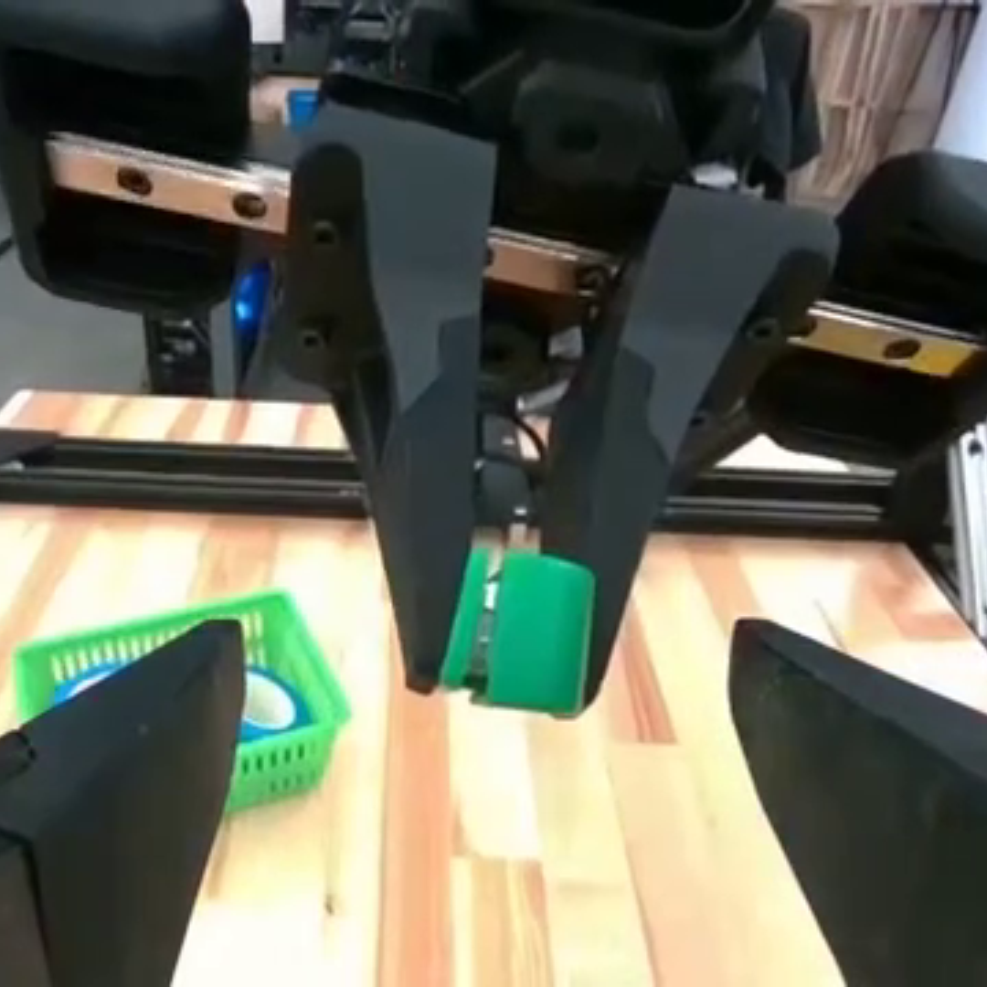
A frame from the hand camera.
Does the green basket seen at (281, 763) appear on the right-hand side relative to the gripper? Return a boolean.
False
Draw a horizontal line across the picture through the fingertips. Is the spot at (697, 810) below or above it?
The spot at (697, 810) appears below the fingertips in the picture.
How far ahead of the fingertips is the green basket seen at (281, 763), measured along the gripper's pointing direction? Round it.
The green basket seen at (281, 763) is 11 inches ahead.
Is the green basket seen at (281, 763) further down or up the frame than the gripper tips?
In the frame, the green basket seen at (281, 763) appears further down.
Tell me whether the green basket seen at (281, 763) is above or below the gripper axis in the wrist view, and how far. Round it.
About 9 inches down.
